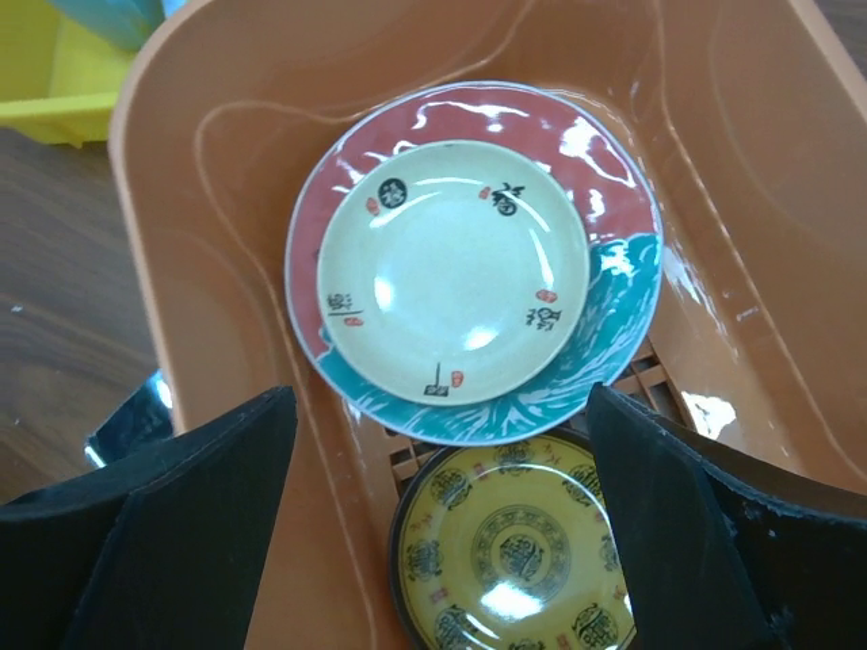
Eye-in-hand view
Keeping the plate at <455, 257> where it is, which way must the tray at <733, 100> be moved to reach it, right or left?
left

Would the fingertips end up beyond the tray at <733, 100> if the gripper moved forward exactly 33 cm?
yes

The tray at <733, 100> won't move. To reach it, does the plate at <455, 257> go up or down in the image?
up

